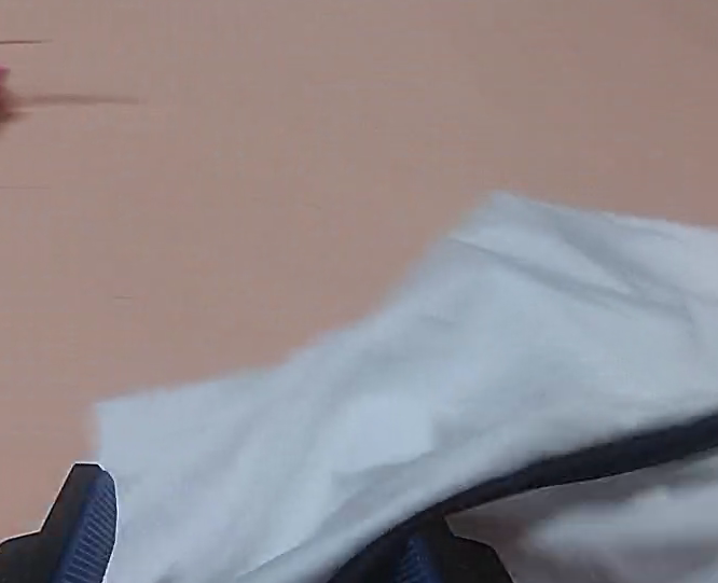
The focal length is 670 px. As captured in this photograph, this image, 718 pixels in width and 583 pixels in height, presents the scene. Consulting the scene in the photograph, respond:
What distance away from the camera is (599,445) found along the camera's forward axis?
0.107 metres

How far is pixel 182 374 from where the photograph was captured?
21.1cm

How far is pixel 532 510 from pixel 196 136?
9.62 inches

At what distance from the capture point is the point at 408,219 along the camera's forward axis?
0.866 feet

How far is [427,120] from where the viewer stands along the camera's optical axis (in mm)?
313

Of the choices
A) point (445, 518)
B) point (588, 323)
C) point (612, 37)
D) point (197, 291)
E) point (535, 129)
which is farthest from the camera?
point (612, 37)

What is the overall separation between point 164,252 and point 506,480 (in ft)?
0.591

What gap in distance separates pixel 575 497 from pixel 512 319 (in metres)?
0.041

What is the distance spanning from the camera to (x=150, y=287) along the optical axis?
236 millimetres

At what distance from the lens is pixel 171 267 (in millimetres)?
243

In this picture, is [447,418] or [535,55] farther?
[535,55]

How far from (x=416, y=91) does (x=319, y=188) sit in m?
0.094

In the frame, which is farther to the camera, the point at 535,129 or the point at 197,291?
the point at 535,129

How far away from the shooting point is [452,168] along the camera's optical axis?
0.288 meters

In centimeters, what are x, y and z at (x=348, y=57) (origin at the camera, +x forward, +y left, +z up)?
(35.6, 0.3, 13.0)

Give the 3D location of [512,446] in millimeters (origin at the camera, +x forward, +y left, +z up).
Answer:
(108, -26, -26)

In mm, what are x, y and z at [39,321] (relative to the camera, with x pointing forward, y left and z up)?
(223, 116, -11)

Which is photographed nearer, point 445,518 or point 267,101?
point 445,518

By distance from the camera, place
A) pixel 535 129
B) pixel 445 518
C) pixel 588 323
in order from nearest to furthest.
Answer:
pixel 445 518 → pixel 588 323 → pixel 535 129

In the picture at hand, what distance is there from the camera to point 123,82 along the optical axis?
340mm

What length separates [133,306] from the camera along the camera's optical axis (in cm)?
23.0

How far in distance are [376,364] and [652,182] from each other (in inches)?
8.25

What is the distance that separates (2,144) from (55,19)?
162 mm
